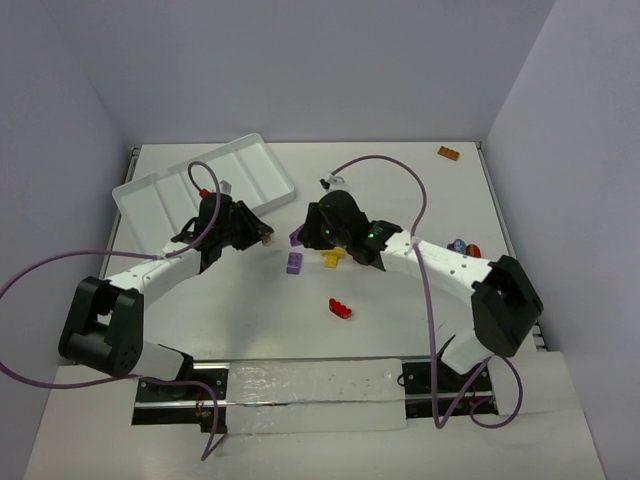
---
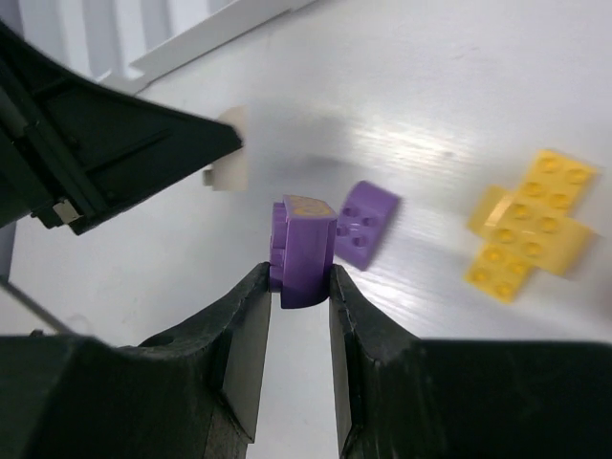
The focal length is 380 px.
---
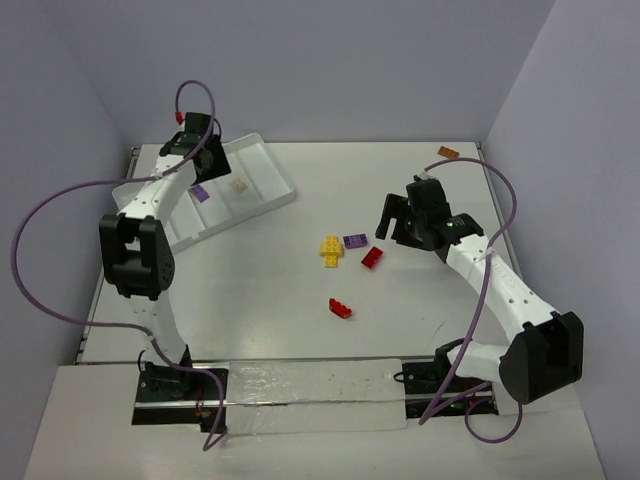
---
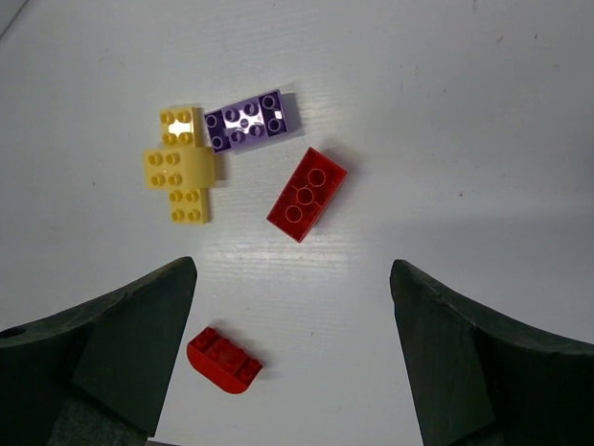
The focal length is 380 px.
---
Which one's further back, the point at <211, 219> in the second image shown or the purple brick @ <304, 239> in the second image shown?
point at <211, 219> in the second image shown
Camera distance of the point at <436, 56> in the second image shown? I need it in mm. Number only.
260
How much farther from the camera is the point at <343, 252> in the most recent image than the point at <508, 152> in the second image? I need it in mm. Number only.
52
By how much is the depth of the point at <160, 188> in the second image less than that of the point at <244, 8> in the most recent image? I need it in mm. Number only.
86
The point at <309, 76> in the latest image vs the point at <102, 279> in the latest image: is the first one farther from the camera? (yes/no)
no
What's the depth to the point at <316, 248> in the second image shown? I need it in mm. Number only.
133
